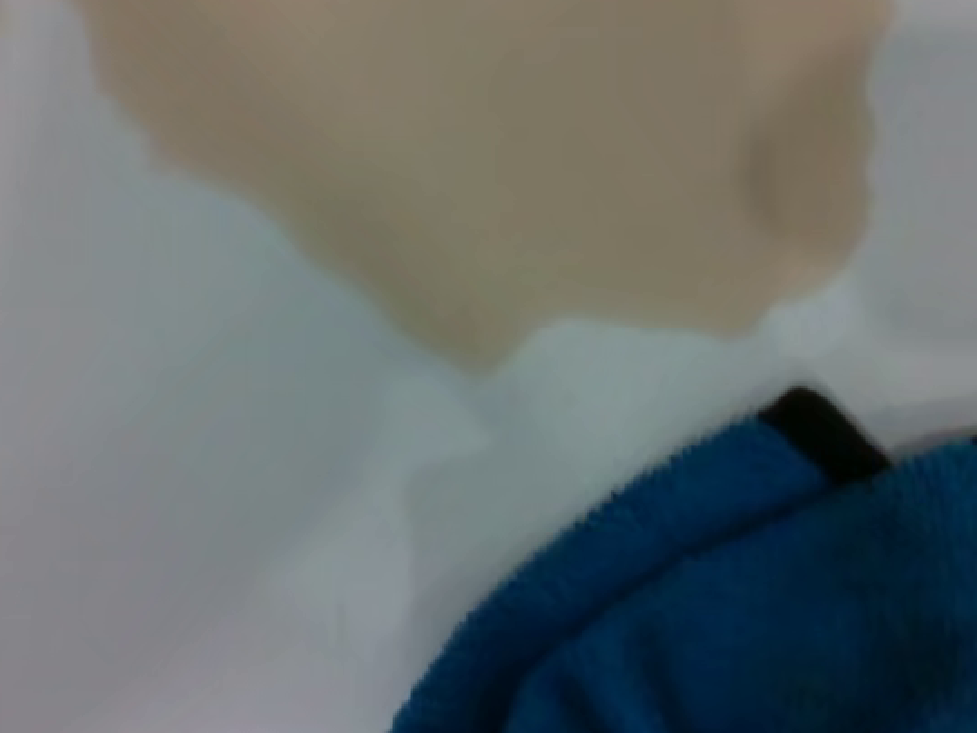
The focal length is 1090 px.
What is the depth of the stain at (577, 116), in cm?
17.4
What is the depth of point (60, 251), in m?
0.175
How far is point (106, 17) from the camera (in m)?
0.175
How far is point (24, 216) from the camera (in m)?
0.174
